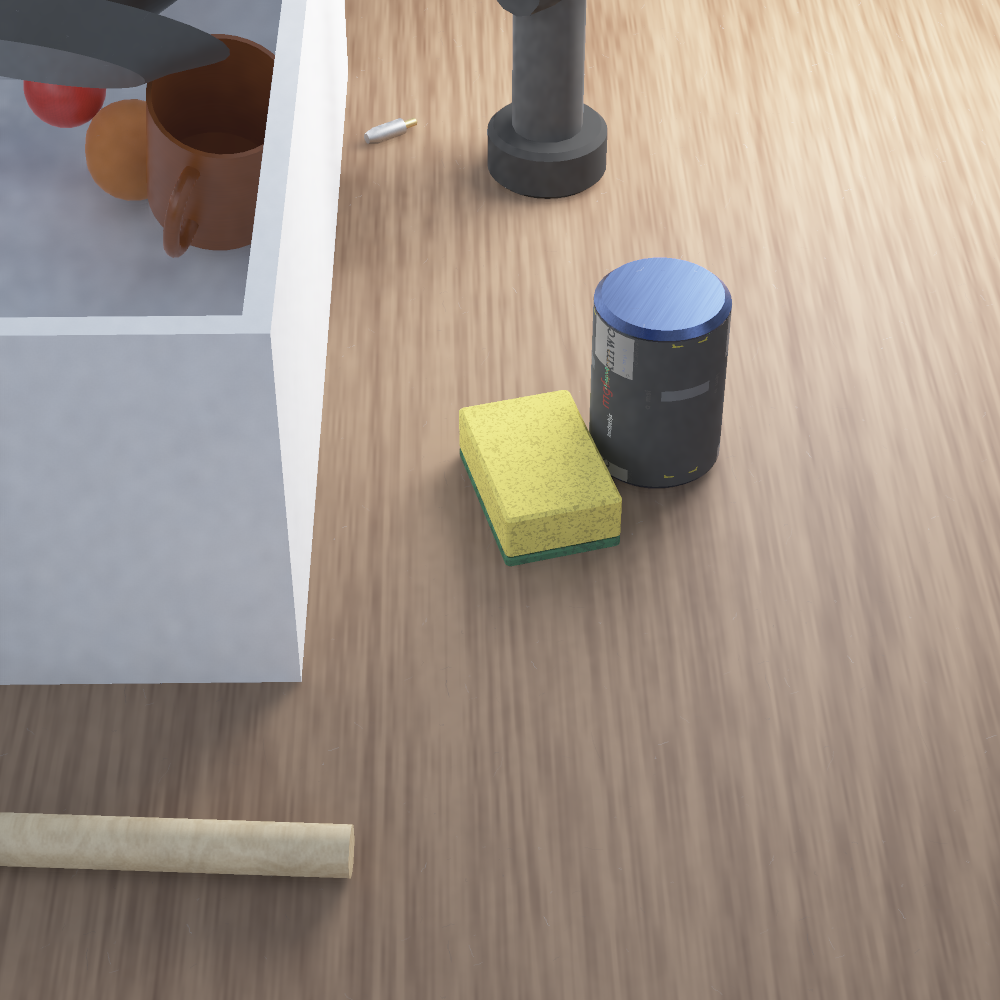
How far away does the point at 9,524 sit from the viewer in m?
1.019

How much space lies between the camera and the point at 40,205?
4.621 ft

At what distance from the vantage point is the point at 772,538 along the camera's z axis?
1.172 metres

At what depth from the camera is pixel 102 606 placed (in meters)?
1.055

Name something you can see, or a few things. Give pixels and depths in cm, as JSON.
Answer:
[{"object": "mug", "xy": [215, 125], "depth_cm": 137.7}, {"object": "can", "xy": [659, 371], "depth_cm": 114.3}]

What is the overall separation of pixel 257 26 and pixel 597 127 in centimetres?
26.1

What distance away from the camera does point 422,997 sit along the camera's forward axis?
37.37 inches

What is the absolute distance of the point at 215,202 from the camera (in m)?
1.302

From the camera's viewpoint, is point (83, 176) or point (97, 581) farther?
point (83, 176)

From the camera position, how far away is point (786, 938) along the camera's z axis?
97.3cm

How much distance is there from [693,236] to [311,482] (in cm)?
35.1

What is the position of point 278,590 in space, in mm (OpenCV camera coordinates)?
(-108, 44, 1050)

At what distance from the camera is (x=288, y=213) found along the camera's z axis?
1.043 m

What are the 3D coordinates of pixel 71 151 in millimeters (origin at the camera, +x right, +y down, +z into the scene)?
(-289, -235, 1457)

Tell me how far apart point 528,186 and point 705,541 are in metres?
0.343

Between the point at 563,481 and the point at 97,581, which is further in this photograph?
the point at 563,481

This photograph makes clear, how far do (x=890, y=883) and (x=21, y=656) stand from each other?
43.7cm

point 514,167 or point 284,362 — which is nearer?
point 284,362
